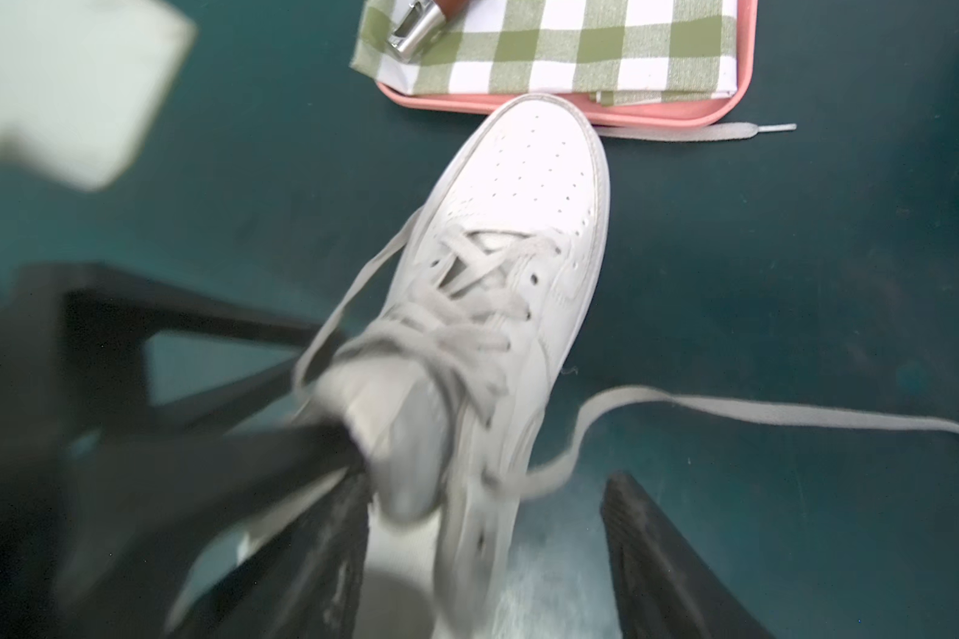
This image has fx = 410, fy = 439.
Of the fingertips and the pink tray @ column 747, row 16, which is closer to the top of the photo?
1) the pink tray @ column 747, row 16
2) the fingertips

1) the pink tray @ column 747, row 16

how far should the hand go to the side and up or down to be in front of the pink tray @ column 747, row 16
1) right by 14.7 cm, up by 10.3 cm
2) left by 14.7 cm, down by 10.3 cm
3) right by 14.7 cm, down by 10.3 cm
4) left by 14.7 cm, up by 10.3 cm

1) right by 14.7 cm, up by 10.3 cm

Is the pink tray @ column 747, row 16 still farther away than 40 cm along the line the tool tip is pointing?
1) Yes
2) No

2) No

